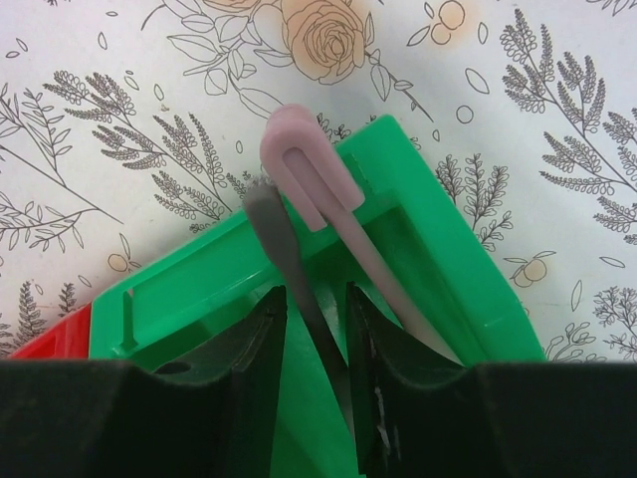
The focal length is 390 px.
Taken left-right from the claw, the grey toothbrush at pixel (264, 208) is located 0.5 inches to the left.
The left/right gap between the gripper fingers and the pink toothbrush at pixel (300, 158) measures 0.1 inches to the left.
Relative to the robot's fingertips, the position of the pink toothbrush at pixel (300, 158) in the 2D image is higher.
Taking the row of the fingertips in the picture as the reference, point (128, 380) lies below it.
